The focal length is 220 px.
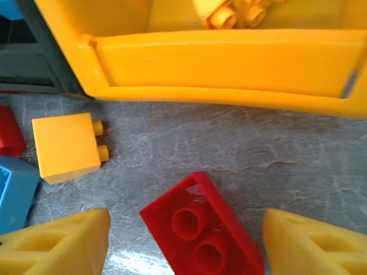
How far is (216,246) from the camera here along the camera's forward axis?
0.09m

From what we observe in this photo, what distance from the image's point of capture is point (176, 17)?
0.13m

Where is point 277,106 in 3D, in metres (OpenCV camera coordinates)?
(0.033, -0.010, 0.079)

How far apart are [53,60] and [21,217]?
0.11m

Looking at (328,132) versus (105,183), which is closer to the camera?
(328,132)

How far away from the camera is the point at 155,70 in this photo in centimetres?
8.6

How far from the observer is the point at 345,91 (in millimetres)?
68

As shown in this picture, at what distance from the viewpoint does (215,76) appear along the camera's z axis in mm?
80

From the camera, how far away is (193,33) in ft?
0.24

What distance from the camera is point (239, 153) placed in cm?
11.2

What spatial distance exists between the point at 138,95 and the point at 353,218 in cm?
10.5

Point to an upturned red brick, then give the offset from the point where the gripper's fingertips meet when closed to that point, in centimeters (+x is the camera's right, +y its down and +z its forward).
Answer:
[200, 229], offset (0.6, 0.3, -0.1)

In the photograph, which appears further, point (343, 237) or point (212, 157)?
point (212, 157)

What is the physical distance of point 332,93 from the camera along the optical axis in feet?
0.23

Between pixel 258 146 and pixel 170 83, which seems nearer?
pixel 170 83

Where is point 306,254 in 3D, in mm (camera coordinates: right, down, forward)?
(33, 33, 62)

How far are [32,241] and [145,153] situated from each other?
0.225ft

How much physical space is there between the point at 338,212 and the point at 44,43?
14.3cm
